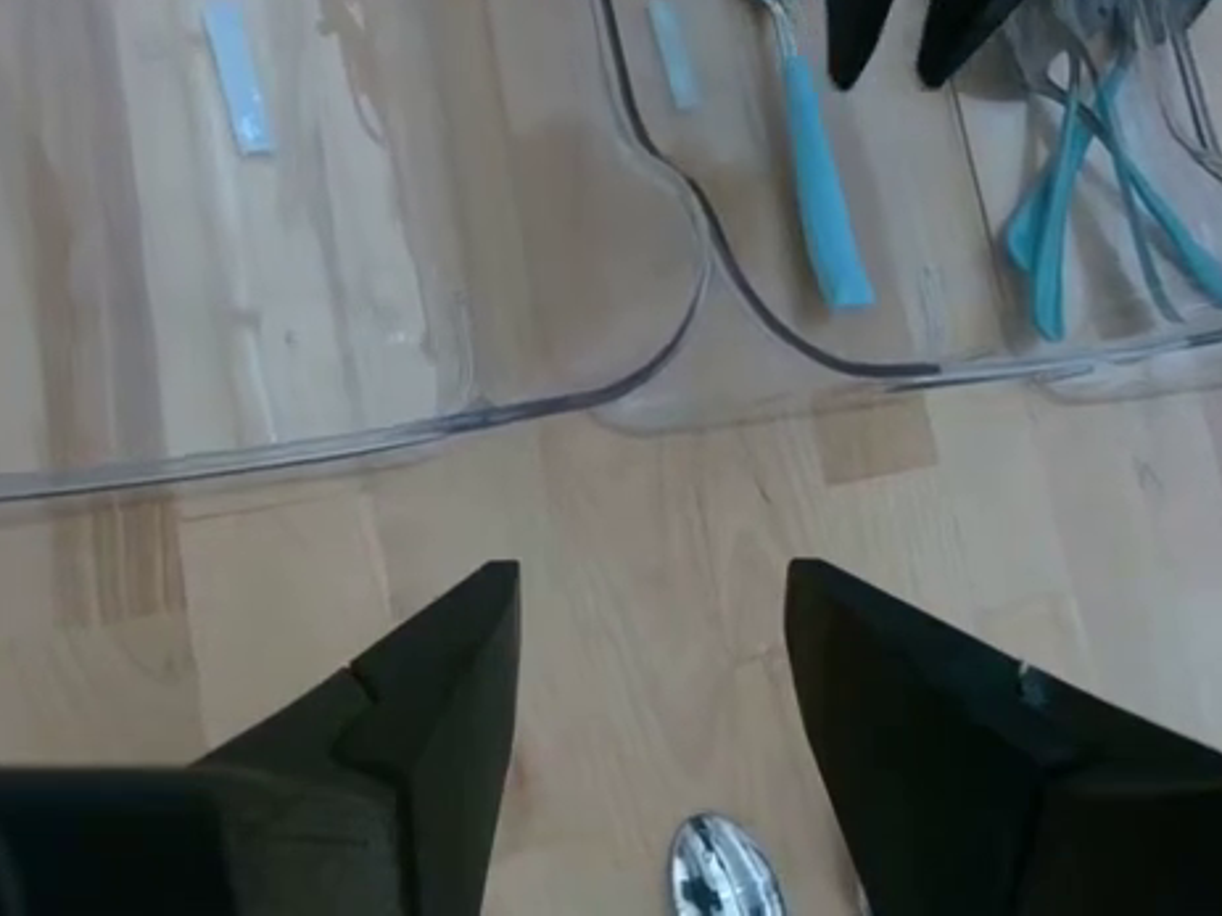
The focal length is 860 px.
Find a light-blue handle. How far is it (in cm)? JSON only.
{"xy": [824, 217], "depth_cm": 28.3}
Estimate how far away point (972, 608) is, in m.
0.278
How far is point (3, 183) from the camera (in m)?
0.200
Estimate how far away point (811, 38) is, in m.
0.297
